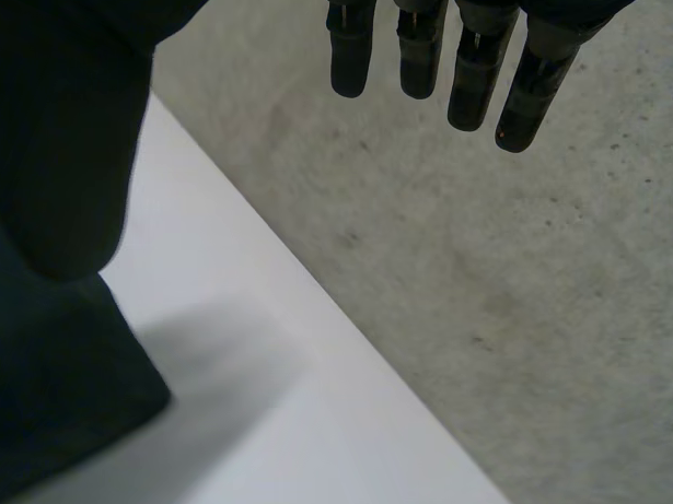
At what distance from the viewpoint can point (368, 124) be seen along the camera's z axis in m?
0.551

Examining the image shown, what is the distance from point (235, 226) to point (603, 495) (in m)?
0.543

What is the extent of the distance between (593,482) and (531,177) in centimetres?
37.4

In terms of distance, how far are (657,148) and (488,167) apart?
0.582ft

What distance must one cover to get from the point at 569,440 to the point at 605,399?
66 millimetres

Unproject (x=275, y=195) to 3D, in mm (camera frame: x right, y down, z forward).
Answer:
(-84, -78, 593)

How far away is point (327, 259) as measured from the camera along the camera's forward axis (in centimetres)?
58.1

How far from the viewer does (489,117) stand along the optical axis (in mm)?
513

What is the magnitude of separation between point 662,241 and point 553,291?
0.126 metres

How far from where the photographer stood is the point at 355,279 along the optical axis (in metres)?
0.573

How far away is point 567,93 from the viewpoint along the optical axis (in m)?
0.489

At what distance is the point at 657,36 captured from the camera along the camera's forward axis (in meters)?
0.462

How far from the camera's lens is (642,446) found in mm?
501

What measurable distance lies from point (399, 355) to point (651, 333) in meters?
0.289

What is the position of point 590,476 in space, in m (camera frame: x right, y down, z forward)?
(0.306, 0.270, 0.519)

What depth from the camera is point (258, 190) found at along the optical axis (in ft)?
1.964

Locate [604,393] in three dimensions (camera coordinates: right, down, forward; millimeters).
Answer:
(316, 166, 507)

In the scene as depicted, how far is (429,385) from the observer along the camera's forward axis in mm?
560
